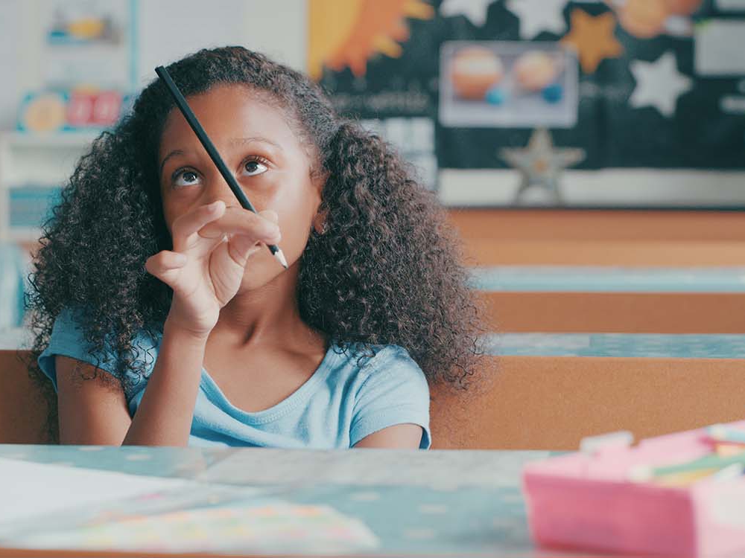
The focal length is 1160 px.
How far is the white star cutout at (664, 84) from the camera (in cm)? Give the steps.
Endpoints: (665, 52), (665, 116)
Actual size ≈ 28.1 cm
Size in pixels = 116 − 52 = 64 px
Distance from the camera = focal length × actual size ÷ size in pixels = 1160 × 28.1 ÷ 64 = 509.3 cm
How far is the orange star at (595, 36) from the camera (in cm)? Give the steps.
Endpoints: (585, 10), (585, 73)
Actual size ≈ 27.7 cm
Size in pixels = 73 − 10 = 63 px
Distance from the camera = focal length × actual size ÷ size in pixels = 1160 × 27.7 ÷ 63 = 510.0 cm
